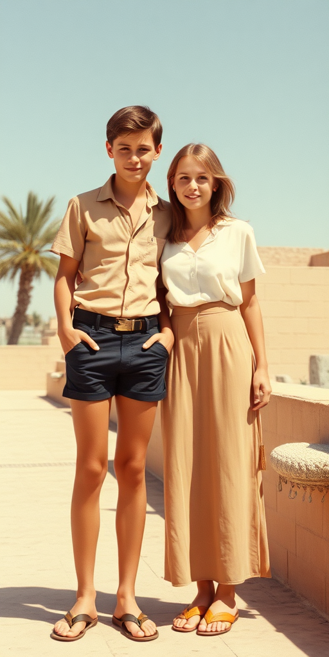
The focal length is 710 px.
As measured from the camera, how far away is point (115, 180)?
2979mm

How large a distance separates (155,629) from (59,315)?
4.21 ft

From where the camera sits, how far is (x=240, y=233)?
2.93 m

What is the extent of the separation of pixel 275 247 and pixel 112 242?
17719 mm

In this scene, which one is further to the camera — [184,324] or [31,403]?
[31,403]

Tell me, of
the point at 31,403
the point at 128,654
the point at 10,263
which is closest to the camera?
the point at 128,654

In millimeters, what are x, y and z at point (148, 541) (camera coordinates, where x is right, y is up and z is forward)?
(-96, -1307, 4348)

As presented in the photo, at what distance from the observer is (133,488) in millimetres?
2871

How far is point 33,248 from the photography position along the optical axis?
24391mm

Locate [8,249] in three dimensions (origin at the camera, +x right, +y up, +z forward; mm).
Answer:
(-5353, 2715, 24312)

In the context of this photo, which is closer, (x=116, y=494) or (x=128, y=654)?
(x=128, y=654)

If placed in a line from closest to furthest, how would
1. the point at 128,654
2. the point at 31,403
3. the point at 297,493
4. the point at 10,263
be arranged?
the point at 128,654 < the point at 297,493 < the point at 31,403 < the point at 10,263

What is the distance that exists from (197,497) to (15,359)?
63.6ft

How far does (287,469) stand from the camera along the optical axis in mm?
2711

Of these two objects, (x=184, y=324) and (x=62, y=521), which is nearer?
(x=184, y=324)

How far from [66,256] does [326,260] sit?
53.7 feet

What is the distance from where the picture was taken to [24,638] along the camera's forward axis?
8.91ft

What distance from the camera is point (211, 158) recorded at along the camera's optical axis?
2932 millimetres

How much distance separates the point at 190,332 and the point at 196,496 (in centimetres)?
67

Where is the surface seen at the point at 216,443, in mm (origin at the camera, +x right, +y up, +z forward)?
(210, -459, 2844)

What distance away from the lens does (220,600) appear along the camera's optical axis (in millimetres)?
2900

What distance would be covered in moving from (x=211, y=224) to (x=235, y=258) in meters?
0.19

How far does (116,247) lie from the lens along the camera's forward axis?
9.17 feet
